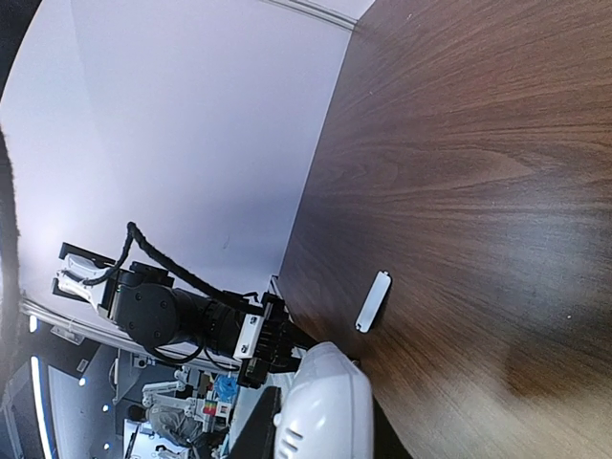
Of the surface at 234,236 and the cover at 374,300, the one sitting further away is the surface at 234,236.
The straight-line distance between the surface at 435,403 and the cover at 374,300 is 5.1 inches.
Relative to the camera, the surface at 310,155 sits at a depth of 31.7 inches.
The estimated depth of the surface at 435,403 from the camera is 7.5 inches.
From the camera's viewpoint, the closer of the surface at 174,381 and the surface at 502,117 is the surface at 502,117.
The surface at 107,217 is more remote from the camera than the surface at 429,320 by 19.6 inches.
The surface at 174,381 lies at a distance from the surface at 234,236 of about 35.4 inches.
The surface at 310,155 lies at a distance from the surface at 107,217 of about 21.7 inches.
